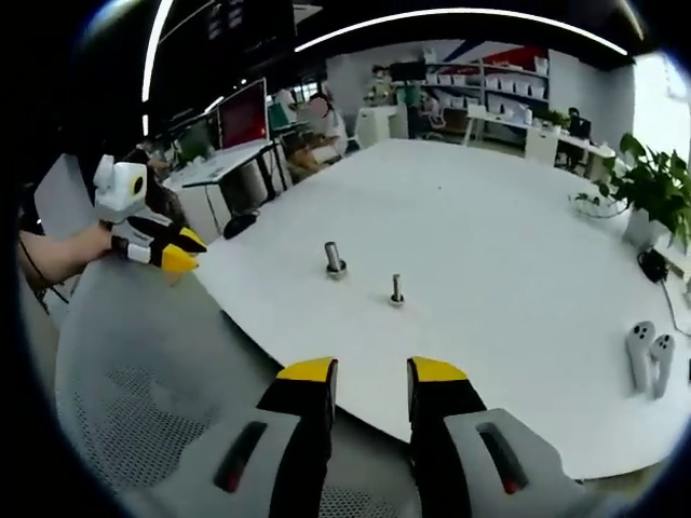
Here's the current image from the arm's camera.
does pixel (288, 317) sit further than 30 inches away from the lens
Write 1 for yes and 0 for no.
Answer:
0
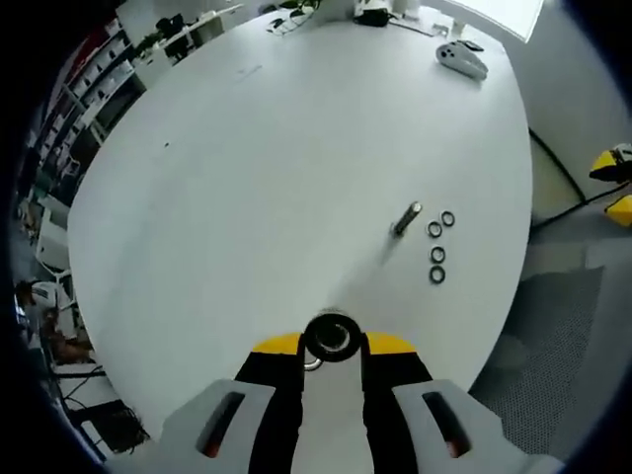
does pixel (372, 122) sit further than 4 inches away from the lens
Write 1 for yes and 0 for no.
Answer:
1
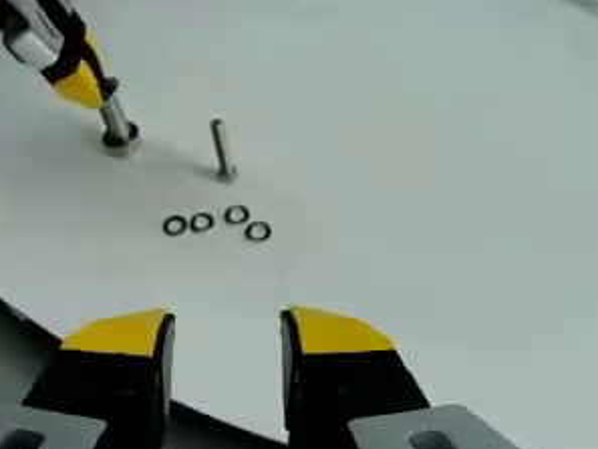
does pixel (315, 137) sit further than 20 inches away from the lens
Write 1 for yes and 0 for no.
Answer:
0
